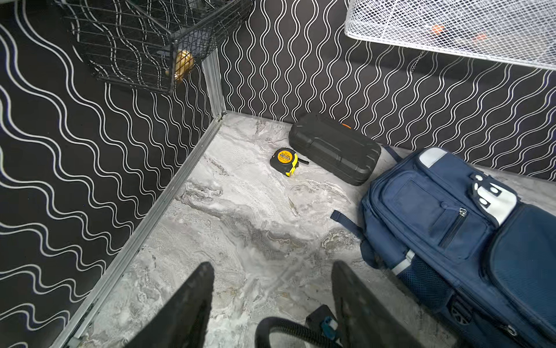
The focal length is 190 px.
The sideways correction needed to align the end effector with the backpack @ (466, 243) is 0.351 m right.
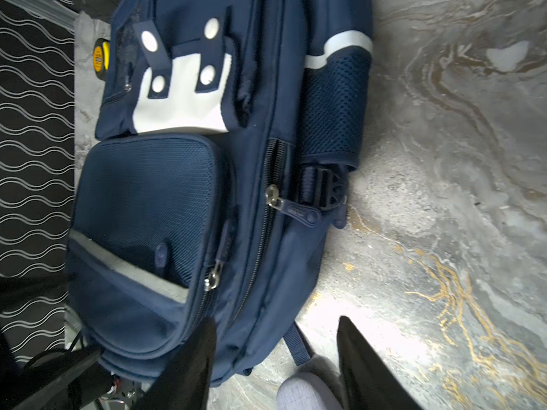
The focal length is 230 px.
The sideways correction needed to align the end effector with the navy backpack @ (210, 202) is 0.049 m left.
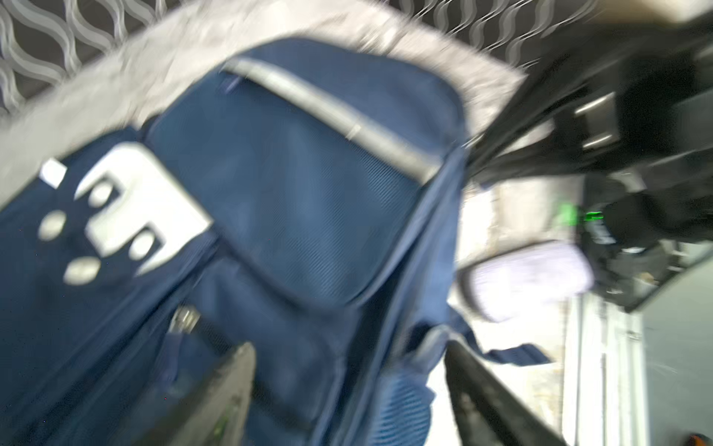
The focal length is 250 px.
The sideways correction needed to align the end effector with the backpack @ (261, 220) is 0.064 m left.
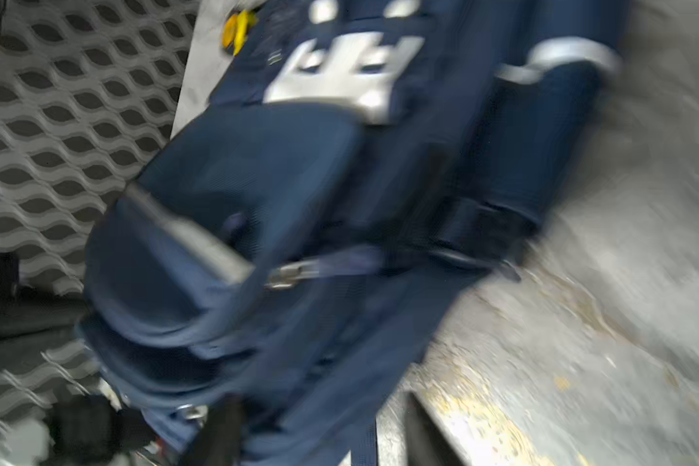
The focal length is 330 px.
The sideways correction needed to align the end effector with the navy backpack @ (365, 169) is 0.020 m right.
